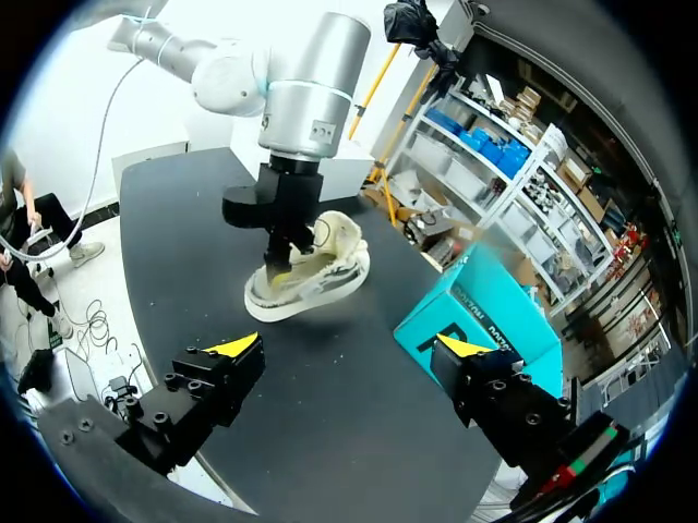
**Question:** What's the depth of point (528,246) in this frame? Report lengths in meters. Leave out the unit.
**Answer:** 1.680

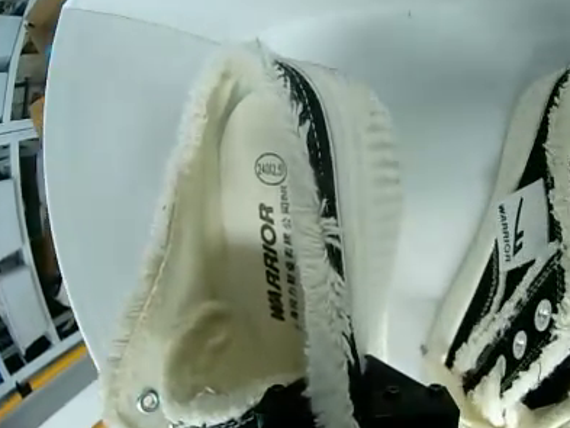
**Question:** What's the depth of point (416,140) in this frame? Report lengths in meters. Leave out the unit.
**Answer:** 0.162

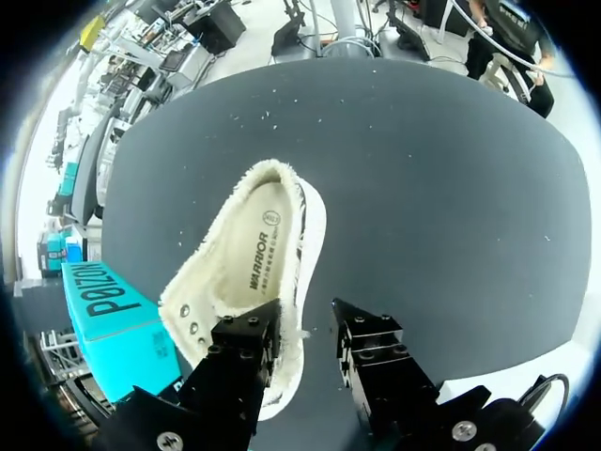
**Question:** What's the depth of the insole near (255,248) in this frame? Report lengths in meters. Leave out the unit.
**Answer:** 0.154

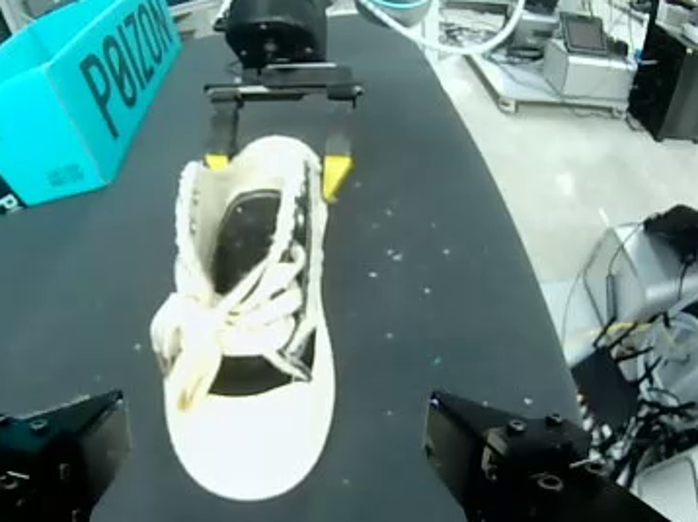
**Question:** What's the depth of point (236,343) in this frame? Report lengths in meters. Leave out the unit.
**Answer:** 0.188

